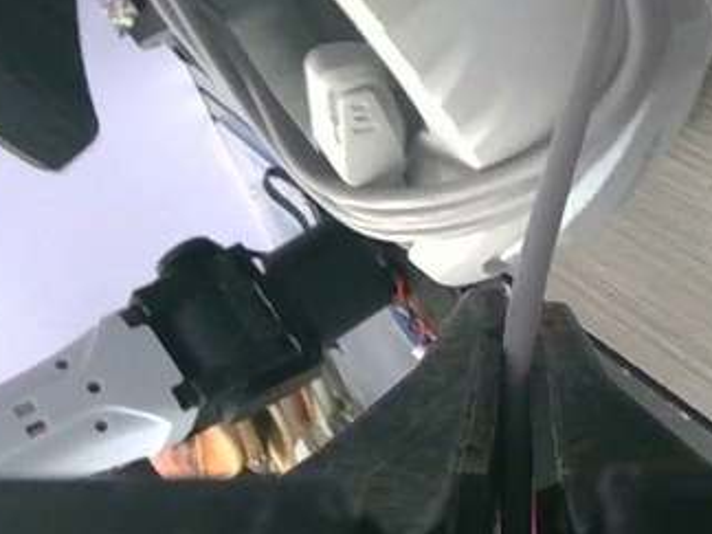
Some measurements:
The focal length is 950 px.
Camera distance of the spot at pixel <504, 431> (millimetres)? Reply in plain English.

The estimated depth of the spot at pixel <504, 431> from the camera is 97 millimetres.

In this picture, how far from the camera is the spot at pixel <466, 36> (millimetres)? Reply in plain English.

Measured from the camera, the spot at pixel <466, 36> is 146 millimetres away.

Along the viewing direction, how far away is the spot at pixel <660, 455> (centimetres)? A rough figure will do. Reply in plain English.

Looking through the camera, the spot at pixel <660, 455> is about 8 centimetres away.

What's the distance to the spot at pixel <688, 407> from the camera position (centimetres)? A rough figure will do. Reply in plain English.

From the viewpoint of this photo, the spot at pixel <688, 407> is 34 centimetres away.

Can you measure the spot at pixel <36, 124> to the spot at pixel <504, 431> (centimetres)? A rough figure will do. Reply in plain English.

In the real scene, the spot at pixel <36, 124> and the spot at pixel <504, 431> are separated by 9 centimetres, point to point.

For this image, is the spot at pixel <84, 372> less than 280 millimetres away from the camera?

No.

